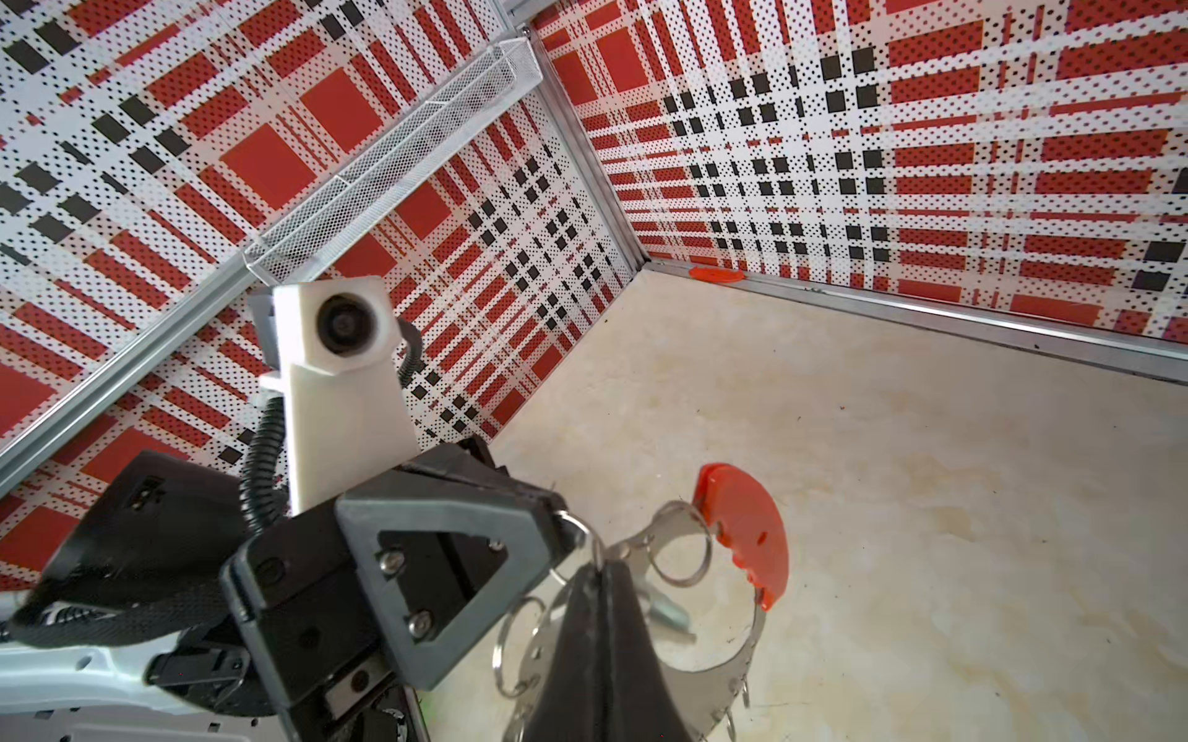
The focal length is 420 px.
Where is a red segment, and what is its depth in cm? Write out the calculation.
Position in the image: (262, 158)
Endpoints: (249, 185), (289, 148)
Size in the image = sqrt((289 - 249)**2 + (185 - 148)**2) = 54 px
Actual size ~ 6.6 cm
Distance from the camera = focal length * actual size / size in the image = 420 * 6.6 / 54 = 51.3 cm
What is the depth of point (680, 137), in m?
0.622
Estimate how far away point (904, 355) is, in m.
0.488
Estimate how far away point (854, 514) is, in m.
0.414
